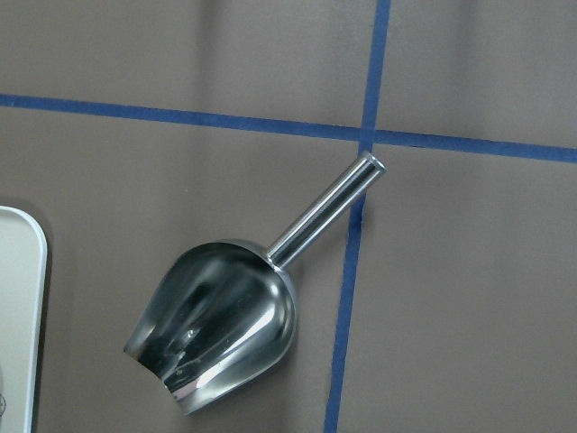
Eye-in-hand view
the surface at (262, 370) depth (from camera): 29 cm
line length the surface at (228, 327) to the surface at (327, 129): 16 cm
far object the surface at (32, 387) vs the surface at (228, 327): The surface at (32, 387)
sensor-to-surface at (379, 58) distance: 31 cm
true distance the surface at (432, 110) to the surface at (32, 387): 39 cm
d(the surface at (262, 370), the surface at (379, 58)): 24 cm
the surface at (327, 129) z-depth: 31 cm
